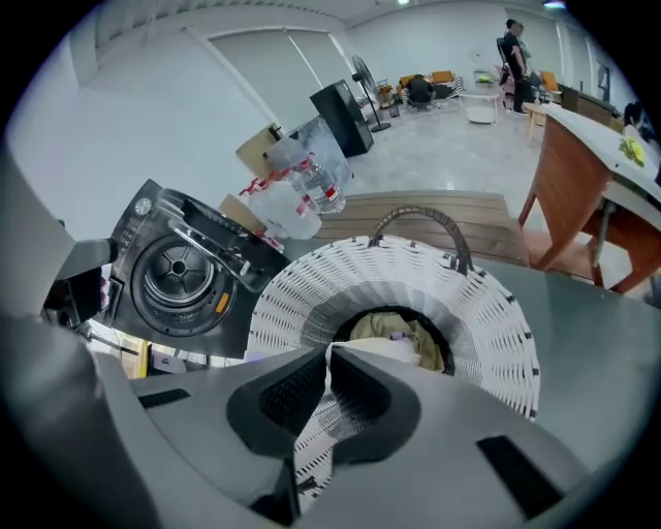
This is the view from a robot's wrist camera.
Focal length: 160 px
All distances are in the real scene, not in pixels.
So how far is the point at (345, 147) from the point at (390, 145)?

That's roughly 2.2 feet.

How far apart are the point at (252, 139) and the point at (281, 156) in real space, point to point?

Around 1.2 feet, point to point.

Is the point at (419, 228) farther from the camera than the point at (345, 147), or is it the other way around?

I'd go with the point at (345, 147).

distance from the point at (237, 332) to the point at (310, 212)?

About 3.1 feet, straight-line.

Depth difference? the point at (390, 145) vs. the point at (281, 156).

Approximately 1.6 feet.

